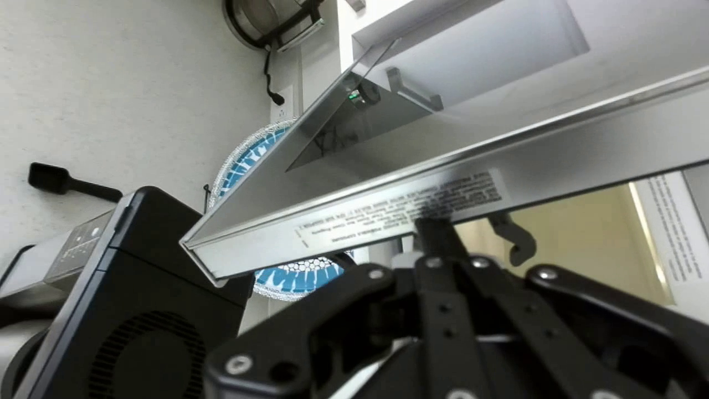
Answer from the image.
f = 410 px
Q1. Give an estimate of the distance between the door at pixel (343,221) and point (356,21). Reply in plain English.
A1. 43.2 cm

Q2. Camera-wise, point (514,325) or the door at pixel (343,221), which is closer? Reply in plain English.
A2. Point (514,325) is closest.

Q3. Is the camera closer to point (654,131) than to point (356,21)? Answer yes or no.
A3. Yes

Q4. Estimate how far from the lens point (50,221) is. Reply in plain English.
A4. Point (50,221) sits about 63.0 cm away.

Q5. What's the range from the camera to point (265,85)? Reply in plain English.
A5. Its depth is about 116.2 cm.

Q6. Along the viewing direction, how far away is point (369,274)? Reply in plain English.
A6. I'd estimate 11.8 cm.

Q7. What depth would a depth sensor at the camera report for point (150,36)? Reply in plain English.
A7. Close to 87.7 cm.

